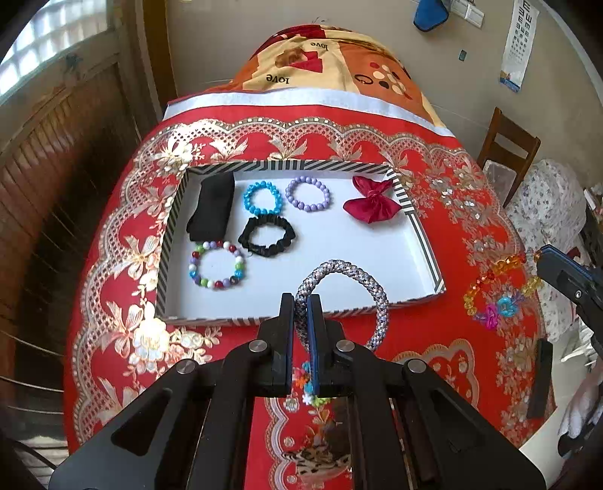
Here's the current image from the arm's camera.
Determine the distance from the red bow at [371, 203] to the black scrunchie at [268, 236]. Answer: 0.152 m.
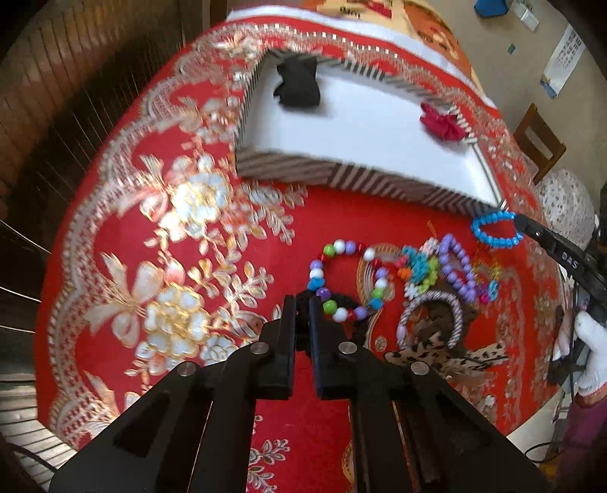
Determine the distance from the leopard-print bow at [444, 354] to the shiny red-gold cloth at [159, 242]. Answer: 0.221 m.
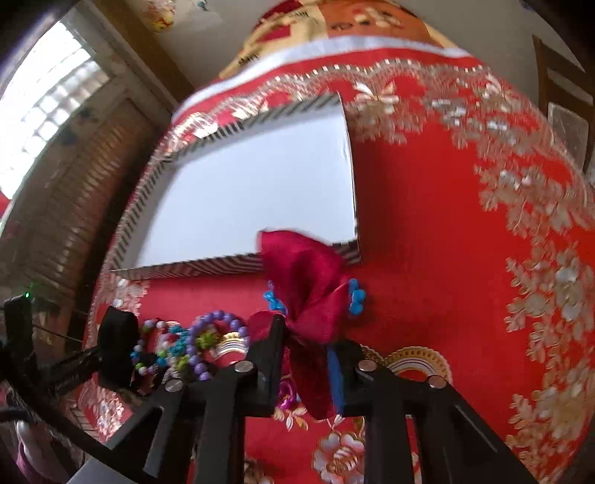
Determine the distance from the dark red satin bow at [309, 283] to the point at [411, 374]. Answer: 0.096 m.
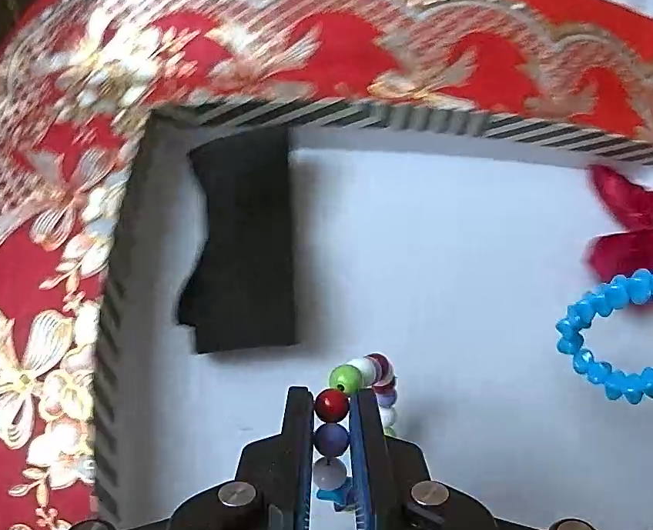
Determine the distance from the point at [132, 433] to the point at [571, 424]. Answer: 0.199 m.
